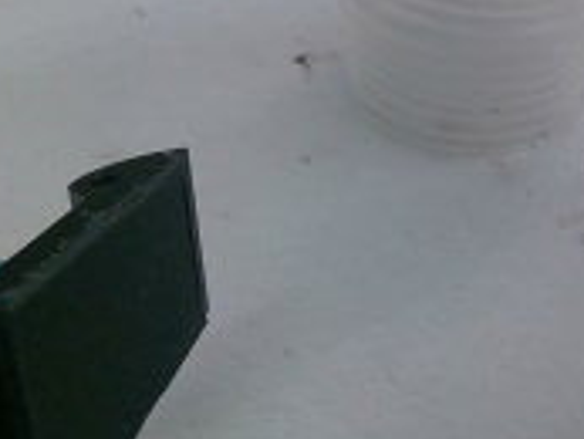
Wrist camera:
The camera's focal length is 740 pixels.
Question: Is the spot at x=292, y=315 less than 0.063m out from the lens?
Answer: no

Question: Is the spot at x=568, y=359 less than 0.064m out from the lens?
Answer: no

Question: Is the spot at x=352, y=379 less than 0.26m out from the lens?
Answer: yes

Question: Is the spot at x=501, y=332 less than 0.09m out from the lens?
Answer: no

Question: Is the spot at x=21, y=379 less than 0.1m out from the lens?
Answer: yes

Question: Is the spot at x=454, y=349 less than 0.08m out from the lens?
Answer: no

